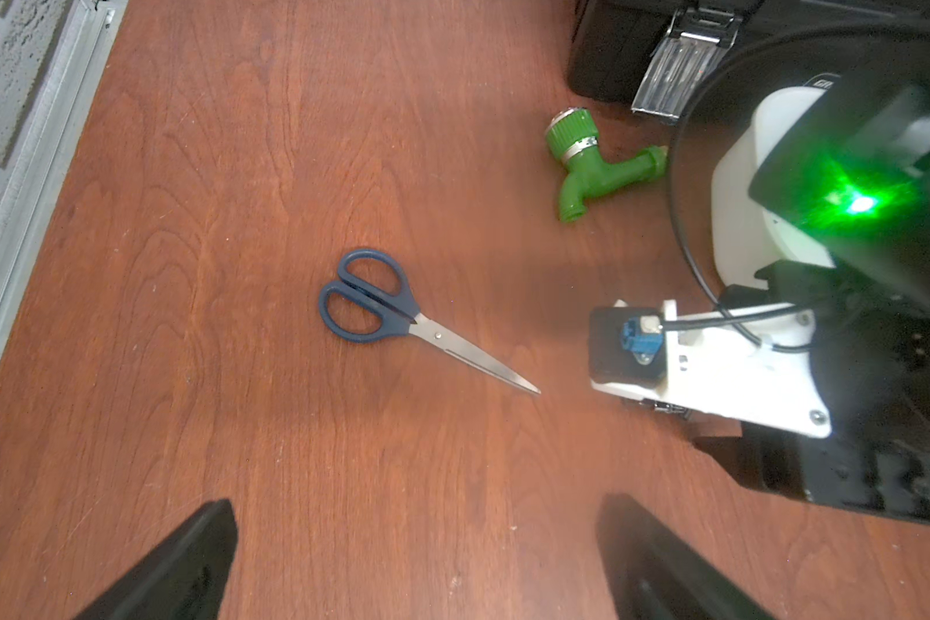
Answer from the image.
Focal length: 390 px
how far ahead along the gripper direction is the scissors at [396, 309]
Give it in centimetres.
18.3cm
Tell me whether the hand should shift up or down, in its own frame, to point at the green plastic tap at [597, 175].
up
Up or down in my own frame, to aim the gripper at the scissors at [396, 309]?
down
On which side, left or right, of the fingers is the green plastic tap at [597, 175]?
right
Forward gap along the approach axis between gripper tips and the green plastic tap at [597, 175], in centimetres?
25.4cm
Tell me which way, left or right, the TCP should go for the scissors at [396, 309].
left
